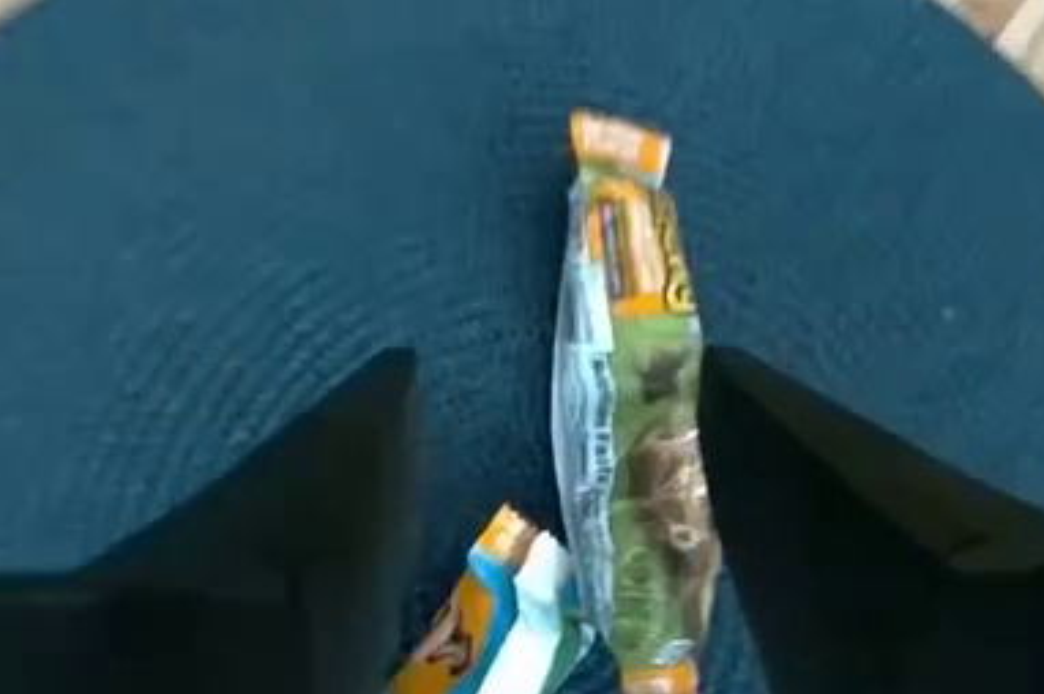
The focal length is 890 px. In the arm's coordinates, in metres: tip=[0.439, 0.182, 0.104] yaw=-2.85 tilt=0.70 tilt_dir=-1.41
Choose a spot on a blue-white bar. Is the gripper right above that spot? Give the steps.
Blue-white bar: pixel (501, 624)
Going straight down, the gripper lands at: (463, 454)
Offset right in the picture: about 0.006 m
Offset up in the picture: about -0.035 m
Picture right, in the arm's axes = (cos(yaw), sin(yaw)) = (cos(-2.85), sin(-2.85)) = (-0.958, -0.287)
Picture up, in the arm's axes = (-sin(yaw), cos(yaw)) = (0.287, -0.958)
Move = offset right * picture right + offset up * picture up = 0.006 * (-0.958, -0.287) + (-0.035) * (0.287, -0.958) = (-0.016, 0.032) m
Goal = tip + move = (0.439, 0.182) + (-0.016, 0.032) = (0.423, 0.214) m
Distance to move = sqrt((-0.016)^2 + 0.032^2) = 0.036 m
Lined up (within 0.02 m)? 0.036 >= 0.02, so no
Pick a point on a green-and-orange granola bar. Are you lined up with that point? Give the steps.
Green-and-orange granola bar: pixel (638, 405)
Going straight down, the gripper lands at: (463, 454)
Offset right in the picture: about 0.035 m
Offset up in the picture: about 0.008 m
Picture right, in the arm's axes = (cos(yaw), sin(yaw)) = (cos(-2.85), sin(-2.85)) = (-0.958, -0.287)
Picture up, in the arm's axes = (-sin(yaw), cos(yaw)) = (0.287, -0.958)
Move = offset right * picture right + offset up * picture up = 0.035 * (-0.958, -0.287) + 0.008 * (0.287, -0.958) = (-0.031, -0.018) m
Goal = tip + move = (0.439, 0.182) + (-0.031, -0.018) = (0.408, 0.164) m
Distance to move = sqrt((-0.031)^2 + (-0.018)^2) = 0.036 m
Lined up (within 0.02 m)? 0.036 >= 0.02, so no
